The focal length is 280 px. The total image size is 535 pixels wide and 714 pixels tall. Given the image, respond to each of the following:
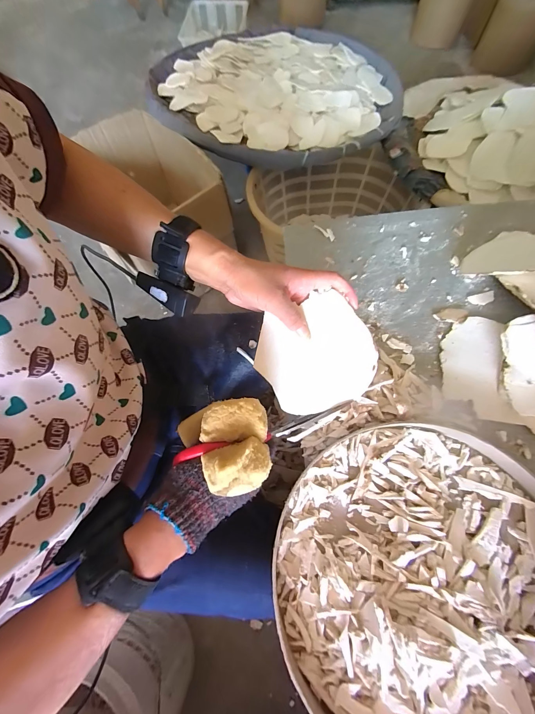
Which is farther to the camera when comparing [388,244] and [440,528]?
[388,244]

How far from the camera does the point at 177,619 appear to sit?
0.67 m

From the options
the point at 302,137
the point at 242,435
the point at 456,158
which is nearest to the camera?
the point at 242,435

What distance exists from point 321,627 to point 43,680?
230 mm

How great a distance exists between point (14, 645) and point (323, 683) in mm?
262

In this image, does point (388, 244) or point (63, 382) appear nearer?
point (63, 382)

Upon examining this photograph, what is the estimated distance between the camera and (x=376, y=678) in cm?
26.1

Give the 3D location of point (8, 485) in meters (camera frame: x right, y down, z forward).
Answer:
(-0.136, 0.068, 0.150)

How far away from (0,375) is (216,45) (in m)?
1.60

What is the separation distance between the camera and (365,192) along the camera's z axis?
1096 millimetres

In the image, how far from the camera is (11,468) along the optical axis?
0.503ft

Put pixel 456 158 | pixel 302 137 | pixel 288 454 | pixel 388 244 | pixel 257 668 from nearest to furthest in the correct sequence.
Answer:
pixel 388 244, pixel 288 454, pixel 257 668, pixel 456 158, pixel 302 137

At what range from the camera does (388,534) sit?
31.5 centimetres

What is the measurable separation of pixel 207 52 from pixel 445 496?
162.1 centimetres

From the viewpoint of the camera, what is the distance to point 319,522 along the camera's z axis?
325 mm

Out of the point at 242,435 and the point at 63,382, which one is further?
the point at 242,435

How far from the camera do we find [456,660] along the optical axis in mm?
254

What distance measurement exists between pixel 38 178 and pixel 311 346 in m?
0.27

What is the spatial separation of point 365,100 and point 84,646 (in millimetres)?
1386

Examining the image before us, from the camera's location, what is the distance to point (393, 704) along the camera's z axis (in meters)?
0.26

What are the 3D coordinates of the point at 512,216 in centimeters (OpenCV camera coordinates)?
(40.8, -23.3, 47.3)

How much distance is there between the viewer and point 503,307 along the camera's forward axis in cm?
41.5

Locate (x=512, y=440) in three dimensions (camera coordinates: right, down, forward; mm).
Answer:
(300, 103, 350)
